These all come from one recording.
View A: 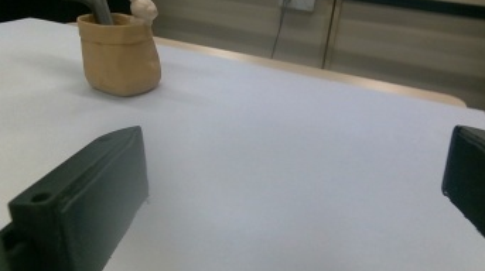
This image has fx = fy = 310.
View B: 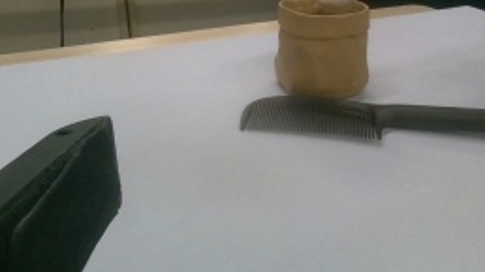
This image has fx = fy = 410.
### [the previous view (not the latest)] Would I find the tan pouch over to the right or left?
Left.

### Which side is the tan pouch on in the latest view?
Right.

